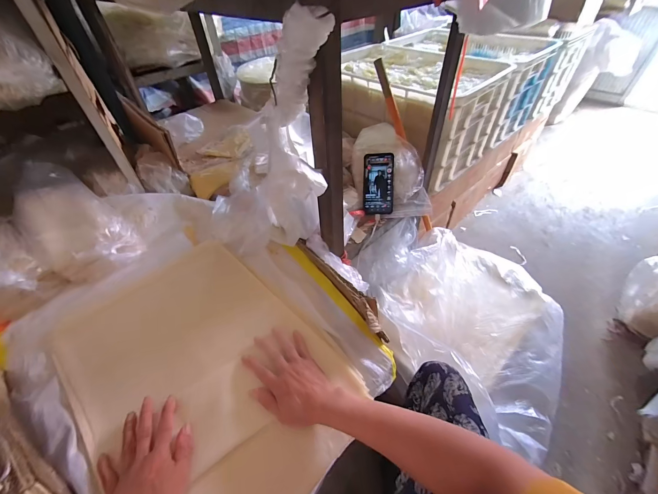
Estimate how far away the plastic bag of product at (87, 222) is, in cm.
60.2
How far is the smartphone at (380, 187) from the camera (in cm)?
70.7
